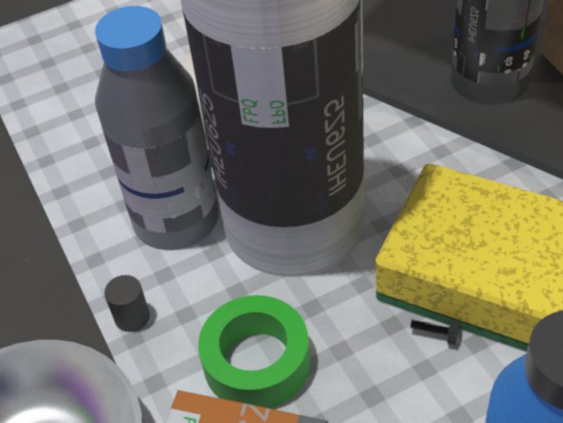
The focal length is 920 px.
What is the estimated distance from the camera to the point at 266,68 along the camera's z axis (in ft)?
1.215

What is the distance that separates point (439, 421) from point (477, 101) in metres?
0.205

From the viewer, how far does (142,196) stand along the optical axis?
1.518 ft

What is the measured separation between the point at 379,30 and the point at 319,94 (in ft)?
0.717

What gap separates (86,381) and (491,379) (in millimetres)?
187

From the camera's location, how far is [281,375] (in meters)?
0.417

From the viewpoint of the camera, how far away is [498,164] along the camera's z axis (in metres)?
0.516

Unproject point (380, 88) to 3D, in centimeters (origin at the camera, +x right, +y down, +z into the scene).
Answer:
(6.0, -7.4, 55.5)

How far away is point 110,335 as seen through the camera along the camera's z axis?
461 mm

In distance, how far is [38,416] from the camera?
0.430 meters

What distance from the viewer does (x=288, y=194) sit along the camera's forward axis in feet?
1.403

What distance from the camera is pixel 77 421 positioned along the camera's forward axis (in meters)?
0.427

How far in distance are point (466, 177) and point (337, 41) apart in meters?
0.129

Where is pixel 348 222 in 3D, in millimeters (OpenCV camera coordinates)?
(34, 6, 464)

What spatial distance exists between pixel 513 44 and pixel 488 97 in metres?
0.039

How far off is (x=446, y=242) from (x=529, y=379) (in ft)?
0.491

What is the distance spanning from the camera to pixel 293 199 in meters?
0.430

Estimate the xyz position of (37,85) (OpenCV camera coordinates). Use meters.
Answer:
(-0.156, -0.081, 0.590)
